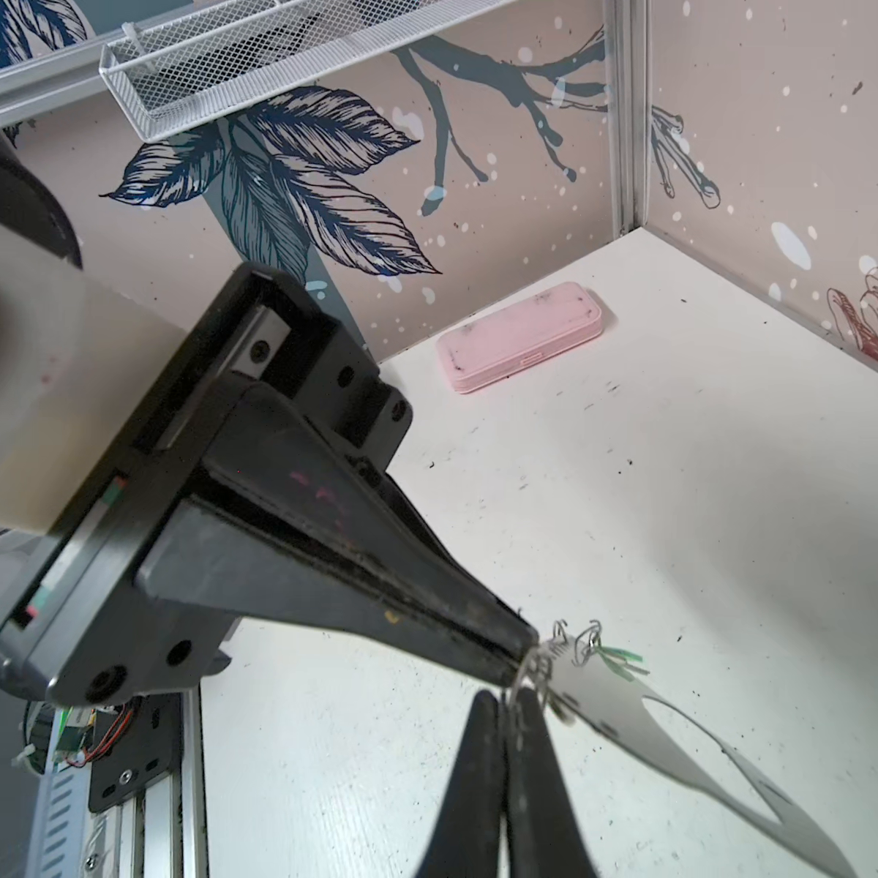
- What depth does the camera see the pink case at?
- The camera is separated from the pink case by 612 millimeters.
- How big is the pink case along its longest side?
- The maximum extent of the pink case is roughly 205 millimeters.
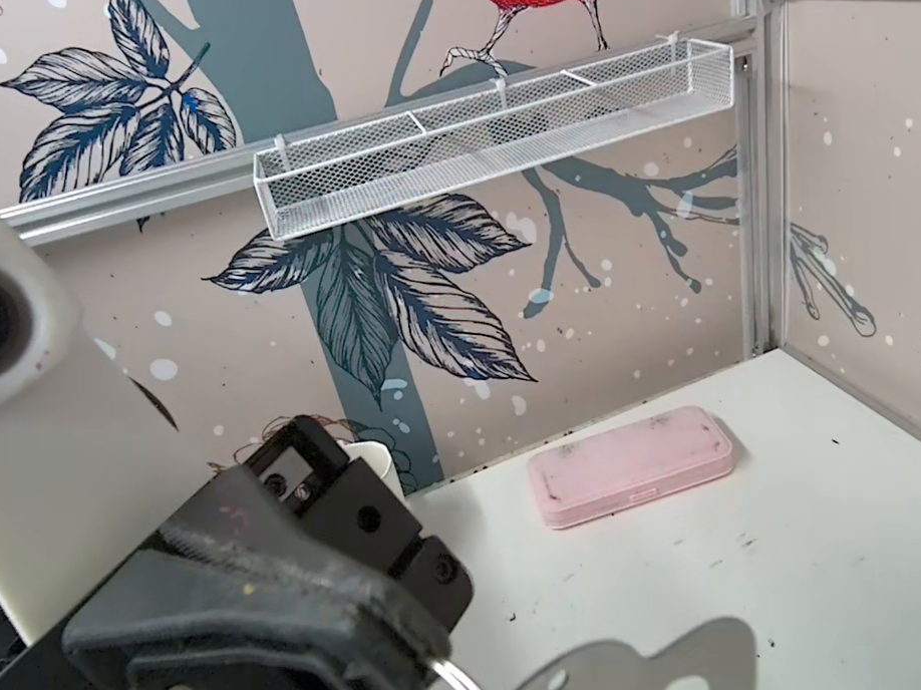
- What depth does the camera see the pink oblong case at?
- The camera is separated from the pink oblong case by 691 millimeters.
- How big is the pink oblong case along its longest side?
- The maximum extent of the pink oblong case is roughly 206 millimeters.
